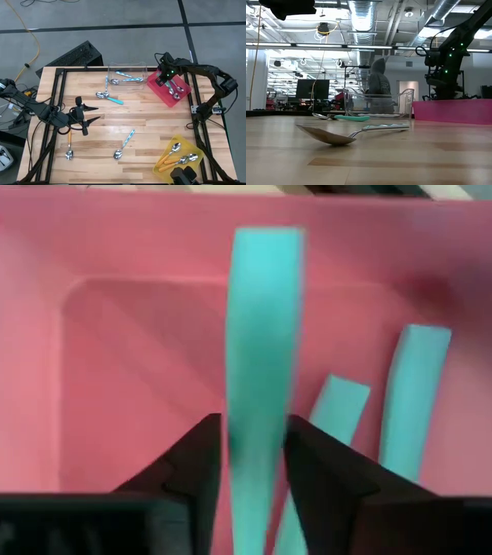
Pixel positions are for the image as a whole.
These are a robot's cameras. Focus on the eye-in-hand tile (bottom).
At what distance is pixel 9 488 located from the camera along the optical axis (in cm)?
14.9

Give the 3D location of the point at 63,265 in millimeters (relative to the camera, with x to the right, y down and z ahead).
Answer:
(-84, -48, 145)

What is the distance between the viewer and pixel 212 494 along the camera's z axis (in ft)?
0.273

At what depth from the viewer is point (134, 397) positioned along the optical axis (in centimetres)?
14.8

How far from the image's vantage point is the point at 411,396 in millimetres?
145

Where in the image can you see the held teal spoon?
[268, 307]

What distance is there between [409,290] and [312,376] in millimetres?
58

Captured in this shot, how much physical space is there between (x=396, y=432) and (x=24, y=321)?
0.173m

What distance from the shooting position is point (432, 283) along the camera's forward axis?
0.152m

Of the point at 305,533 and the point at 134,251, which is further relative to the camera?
the point at 134,251

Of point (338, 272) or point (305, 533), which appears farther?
point (338, 272)

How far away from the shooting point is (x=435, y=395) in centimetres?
14.9

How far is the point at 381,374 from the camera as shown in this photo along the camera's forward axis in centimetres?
15.3

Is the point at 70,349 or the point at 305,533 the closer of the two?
the point at 305,533

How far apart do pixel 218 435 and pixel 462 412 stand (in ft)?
0.401

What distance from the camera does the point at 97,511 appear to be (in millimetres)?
33

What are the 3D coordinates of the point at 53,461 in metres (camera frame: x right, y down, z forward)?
(-0.091, 0.043, 0.149)
